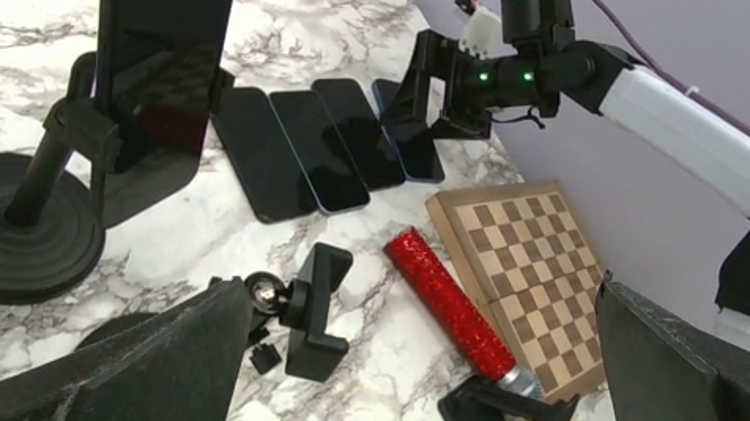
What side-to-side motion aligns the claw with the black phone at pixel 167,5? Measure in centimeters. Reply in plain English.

That's 11.3 centimeters left.

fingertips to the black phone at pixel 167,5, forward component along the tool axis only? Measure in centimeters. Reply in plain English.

The black phone at pixel 167,5: 15.7 centimeters.

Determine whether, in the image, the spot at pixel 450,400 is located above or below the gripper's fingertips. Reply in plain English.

In the image, the spot at pixel 450,400 is below the gripper's fingertips.

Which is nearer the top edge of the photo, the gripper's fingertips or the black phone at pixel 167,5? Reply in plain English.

The black phone at pixel 167,5 is nearer the top of the photo than the gripper's fingertips.

